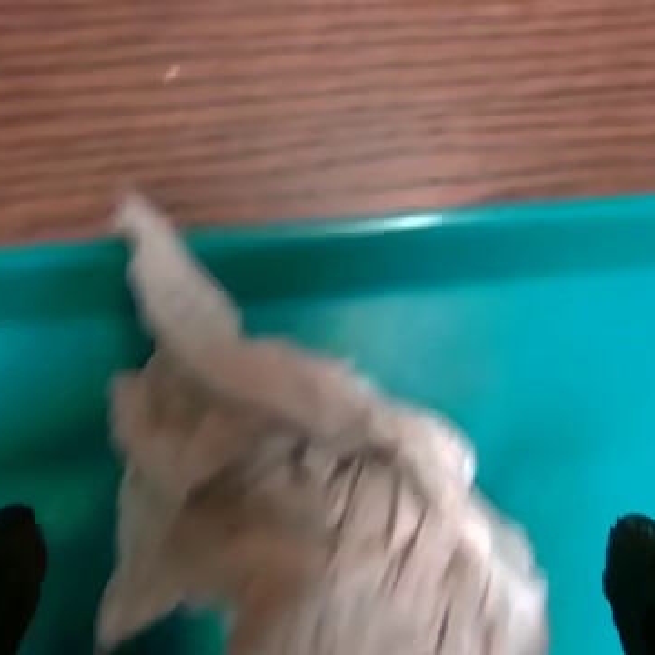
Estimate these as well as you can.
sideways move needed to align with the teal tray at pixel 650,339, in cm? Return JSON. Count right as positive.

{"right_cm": 7.6}

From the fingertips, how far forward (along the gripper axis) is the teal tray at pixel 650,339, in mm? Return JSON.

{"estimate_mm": 52}

